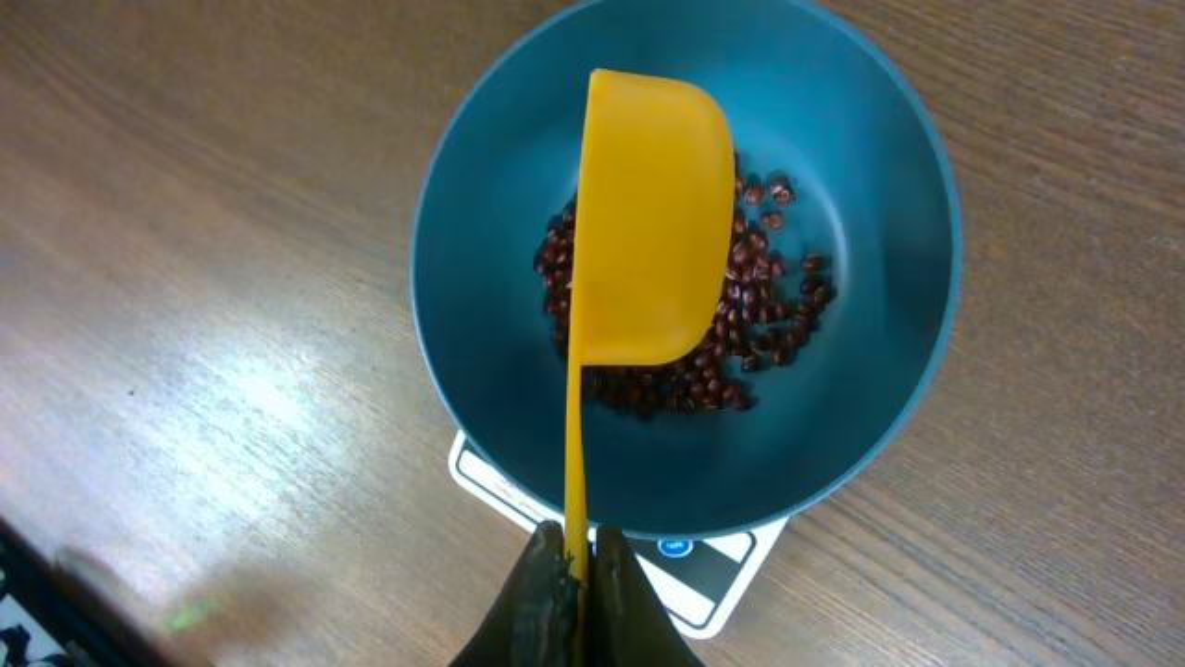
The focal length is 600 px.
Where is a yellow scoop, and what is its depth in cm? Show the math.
Location: (648, 223)
Opposite edges: (573, 294), (715, 307)
Size in pixels = √((715 − 573)² + (307 − 294)²) = 143 px
True size ≈ 3.1 cm
Distance from the camera = focal length × true size / size in pixels = 600 × 3.1 / 143 = 13.0 cm
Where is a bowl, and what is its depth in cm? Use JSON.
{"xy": [889, 243], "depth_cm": 19.0}
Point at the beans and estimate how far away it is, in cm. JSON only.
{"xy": [769, 306], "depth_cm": 22.8}
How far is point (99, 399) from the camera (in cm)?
42.1
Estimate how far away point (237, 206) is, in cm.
37.2
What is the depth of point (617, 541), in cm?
8.4
